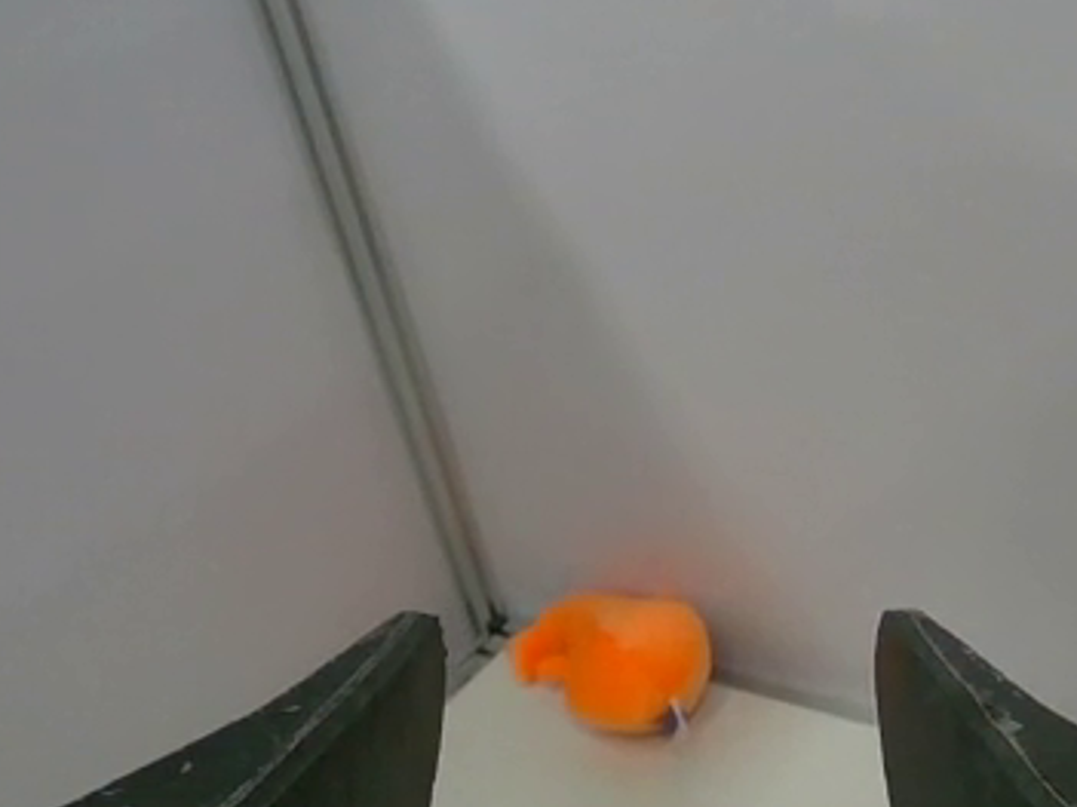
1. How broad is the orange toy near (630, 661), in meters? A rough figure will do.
0.11
